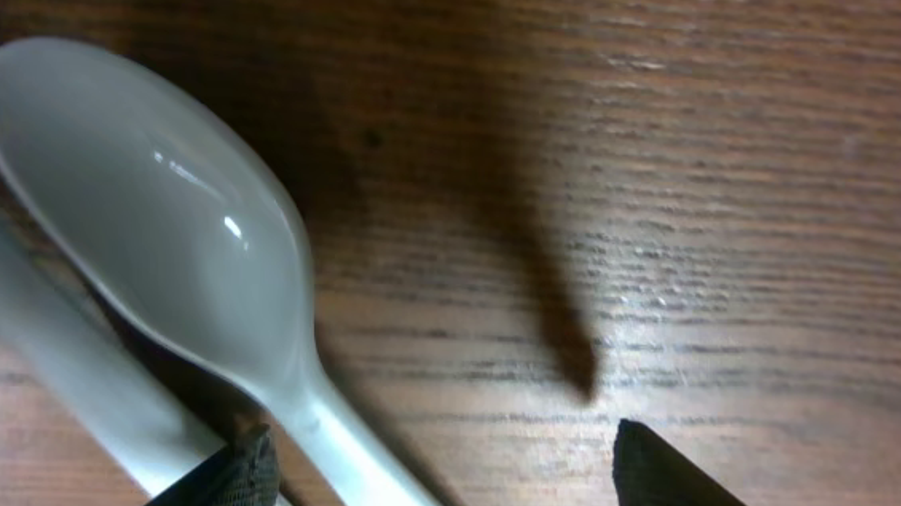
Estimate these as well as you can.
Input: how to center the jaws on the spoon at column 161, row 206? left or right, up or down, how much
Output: 3.8 cm left, then 4.8 cm up
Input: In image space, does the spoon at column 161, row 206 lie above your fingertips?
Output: yes
